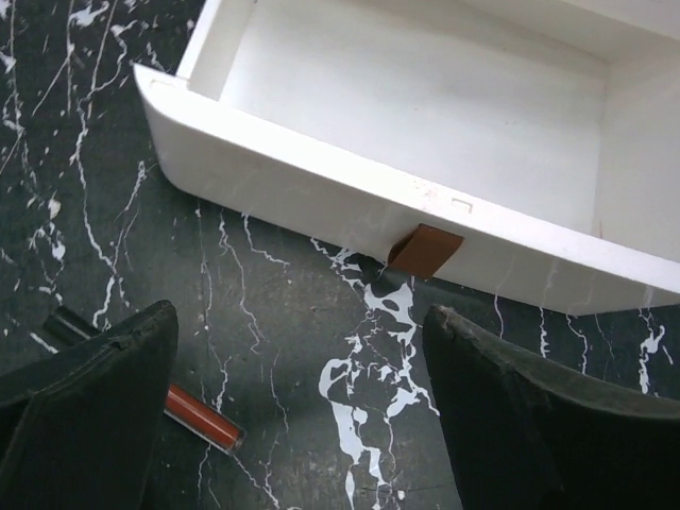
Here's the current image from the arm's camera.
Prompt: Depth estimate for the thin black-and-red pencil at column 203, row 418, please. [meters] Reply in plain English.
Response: Its depth is about 0.205 m.

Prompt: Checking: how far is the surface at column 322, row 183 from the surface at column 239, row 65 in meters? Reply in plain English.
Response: Looks like 0.111 m.

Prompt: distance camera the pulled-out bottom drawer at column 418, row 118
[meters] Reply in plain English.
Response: About 0.270 m from the camera.

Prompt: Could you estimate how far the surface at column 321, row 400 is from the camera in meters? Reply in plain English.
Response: Somewhere near 0.230 m.

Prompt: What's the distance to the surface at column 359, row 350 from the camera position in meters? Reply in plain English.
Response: Its depth is about 0.240 m.

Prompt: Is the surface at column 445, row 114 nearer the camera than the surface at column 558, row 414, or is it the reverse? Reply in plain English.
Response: It's the surface at column 558, row 414.

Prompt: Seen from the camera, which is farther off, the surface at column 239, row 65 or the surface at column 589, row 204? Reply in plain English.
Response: The farther one is the surface at column 589, row 204.

